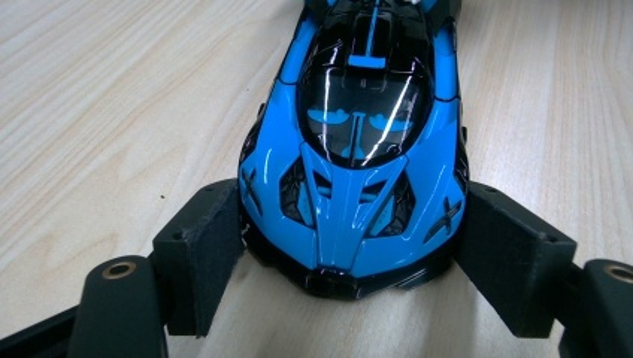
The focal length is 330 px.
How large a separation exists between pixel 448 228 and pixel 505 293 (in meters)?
0.018

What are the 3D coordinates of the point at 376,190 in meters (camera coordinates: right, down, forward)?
(0.015, 0.003, 0.081)

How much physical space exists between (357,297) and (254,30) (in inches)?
5.54

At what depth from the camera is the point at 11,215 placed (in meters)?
0.117

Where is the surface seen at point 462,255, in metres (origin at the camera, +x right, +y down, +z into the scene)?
(0.039, 0.020, 0.086)

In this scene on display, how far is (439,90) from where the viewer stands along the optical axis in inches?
3.64

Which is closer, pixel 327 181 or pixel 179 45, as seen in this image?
pixel 327 181

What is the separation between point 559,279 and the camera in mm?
63

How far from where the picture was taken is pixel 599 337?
5.0cm

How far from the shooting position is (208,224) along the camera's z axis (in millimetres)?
69

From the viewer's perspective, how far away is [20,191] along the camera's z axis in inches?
4.82

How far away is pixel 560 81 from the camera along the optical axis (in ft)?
0.459

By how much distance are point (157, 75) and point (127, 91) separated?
0.60 inches

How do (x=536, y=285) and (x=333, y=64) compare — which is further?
(x=333, y=64)

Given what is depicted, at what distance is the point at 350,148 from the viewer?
0.308 ft

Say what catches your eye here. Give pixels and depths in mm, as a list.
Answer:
- car (359, 149): 92 mm

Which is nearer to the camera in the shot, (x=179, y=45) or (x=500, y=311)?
(x=500, y=311)

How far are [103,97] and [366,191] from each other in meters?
0.133
